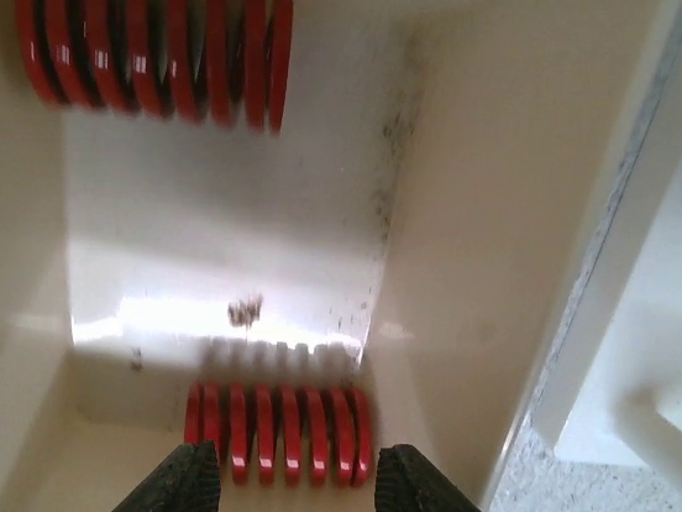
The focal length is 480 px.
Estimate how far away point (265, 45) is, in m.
0.093
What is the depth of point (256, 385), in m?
0.154
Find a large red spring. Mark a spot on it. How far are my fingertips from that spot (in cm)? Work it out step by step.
Where the fingertips would meet: at (303, 472), depth ≈ 9.5 cm
Large red spring: at (166, 58), depth ≈ 9.4 cm
Ahead = object depth - fingertip depth = 9.4 - 9.5 = -0.1 cm
Right of the fingertips ≈ -2.7 cm
Down from the fingertips ≈ -8.1 cm
Total distance = sqrt(ahead^2 + right^2 + down^2) = sqrt((-0.1)^2 + (-2.7)^2 + (-8.1)^2) = 8.5 cm
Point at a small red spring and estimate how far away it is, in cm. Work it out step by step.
Pixel: (235, 417)
Opposite edges: (184, 432), (371, 439)
Apparent size = sqrt((371 - 184)^2 + (439 - 432)^2) = 187 px
Real size ≈ 5.1 cm
Distance from the camera = focal length * real size / apparent size = 480 * 5.1 / 187 = 13.1 cm
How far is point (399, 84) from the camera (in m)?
0.127
